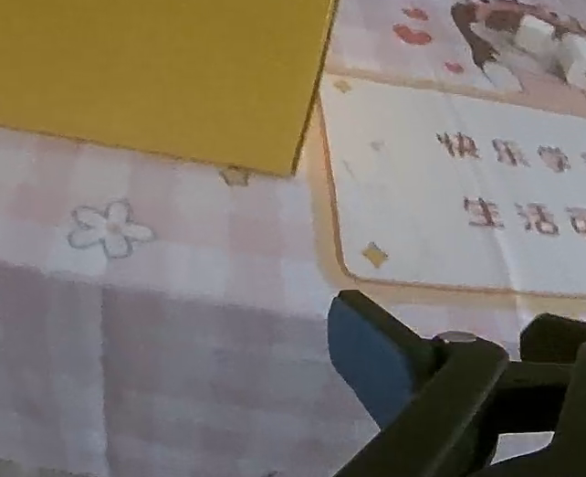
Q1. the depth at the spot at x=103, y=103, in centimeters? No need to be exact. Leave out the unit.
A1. 33

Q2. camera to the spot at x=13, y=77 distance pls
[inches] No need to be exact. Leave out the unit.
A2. 13

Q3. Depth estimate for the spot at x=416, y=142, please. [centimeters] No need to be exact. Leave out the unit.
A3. 42

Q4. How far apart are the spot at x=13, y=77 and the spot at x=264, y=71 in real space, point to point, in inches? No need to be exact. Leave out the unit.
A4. 5

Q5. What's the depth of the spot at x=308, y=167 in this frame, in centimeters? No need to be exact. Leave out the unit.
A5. 37

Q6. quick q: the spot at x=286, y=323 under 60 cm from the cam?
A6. Yes

